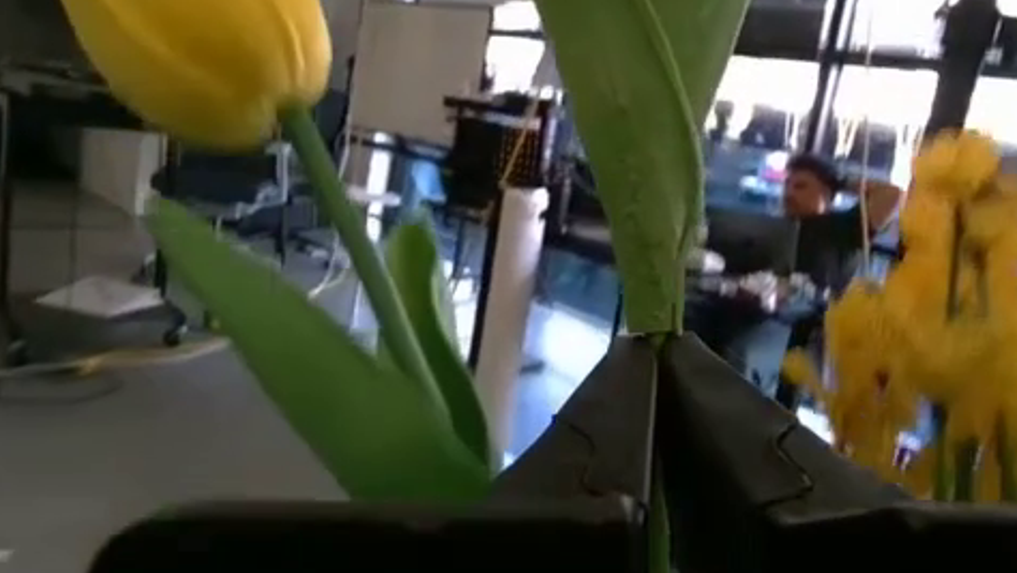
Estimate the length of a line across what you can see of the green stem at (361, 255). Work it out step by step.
True size: about 5.4 cm
Opposite edges: (294, 109), (422, 387)
Apparent size = sqrt((422 - 294)^2 + (387 - 109)^2) = 306 px
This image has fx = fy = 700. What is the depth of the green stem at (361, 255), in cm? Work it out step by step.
Depth = focal length * true size / apparent size = 700 * 5.4 / 306 = 12.4 cm
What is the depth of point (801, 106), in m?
3.06
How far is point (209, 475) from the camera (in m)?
2.12
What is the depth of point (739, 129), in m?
3.24
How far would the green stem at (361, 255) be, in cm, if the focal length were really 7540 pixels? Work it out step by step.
Depth = focal length * true size / apparent size = 7540 * 5.4 / 306 = 133.1 cm
